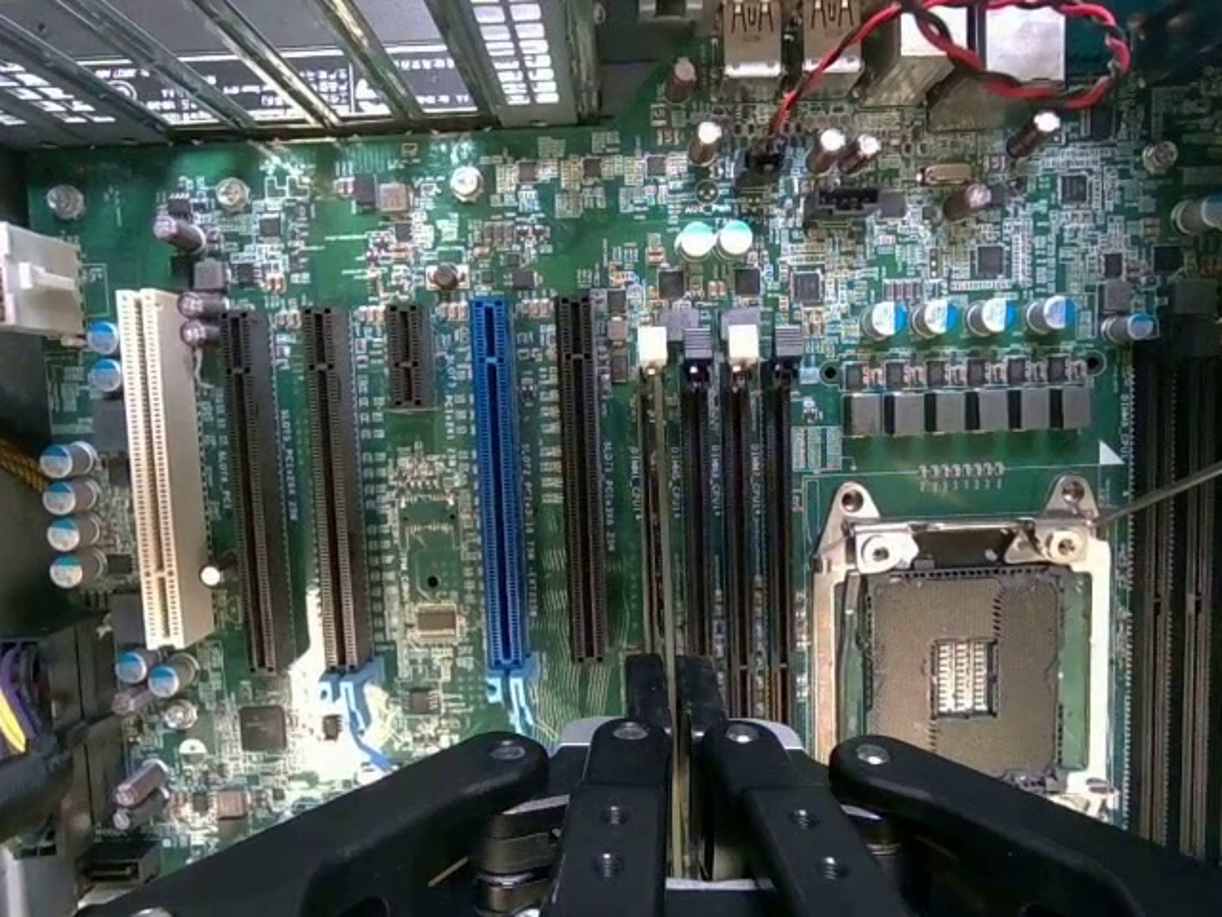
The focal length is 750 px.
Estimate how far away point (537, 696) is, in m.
0.197
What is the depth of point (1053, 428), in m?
0.185
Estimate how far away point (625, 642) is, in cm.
19.5
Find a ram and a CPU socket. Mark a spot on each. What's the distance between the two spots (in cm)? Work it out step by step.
Ram: at (661, 535), depth ~ 18.2 cm
CPU socket: at (963, 669), depth ~ 19.4 cm
Gap across the image ~ 8.7 cm
Depth gap = 19.4 - 18.2 = 1.2 cm
Straight-line distance = sqrt(gap across the image**2 + depth gap**2) = sqrt(8.7**2 + 1.2**2) = 8.8 cm
